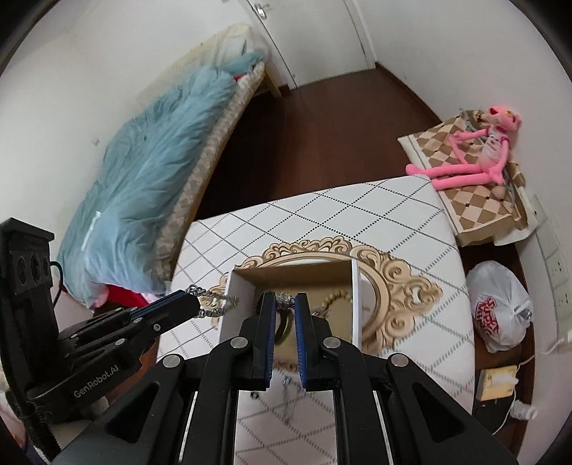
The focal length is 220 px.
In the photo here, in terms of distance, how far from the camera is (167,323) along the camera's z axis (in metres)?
0.128

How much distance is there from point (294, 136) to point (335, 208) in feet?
3.892

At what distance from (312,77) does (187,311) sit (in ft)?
7.849

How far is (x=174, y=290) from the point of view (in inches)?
17.89

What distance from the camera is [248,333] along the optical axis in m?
0.088

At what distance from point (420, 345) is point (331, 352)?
0.236m

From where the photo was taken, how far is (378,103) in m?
1.221

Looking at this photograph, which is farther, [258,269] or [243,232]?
[243,232]

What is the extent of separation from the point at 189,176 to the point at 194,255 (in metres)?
0.374

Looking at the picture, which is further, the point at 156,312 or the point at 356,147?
the point at 356,147

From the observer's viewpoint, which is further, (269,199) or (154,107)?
(154,107)

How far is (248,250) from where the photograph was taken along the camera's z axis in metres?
0.419

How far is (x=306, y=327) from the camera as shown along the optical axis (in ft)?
0.292

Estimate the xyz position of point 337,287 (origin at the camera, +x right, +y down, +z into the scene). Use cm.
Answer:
(7.6, 6.2, 30.6)

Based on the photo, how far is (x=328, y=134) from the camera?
4.056 feet

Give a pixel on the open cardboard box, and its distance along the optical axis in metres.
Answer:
(354, 286), 0.232 metres

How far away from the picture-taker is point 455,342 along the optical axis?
0.653 ft

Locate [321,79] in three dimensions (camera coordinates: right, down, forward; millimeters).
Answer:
(379, -1670, 1769)
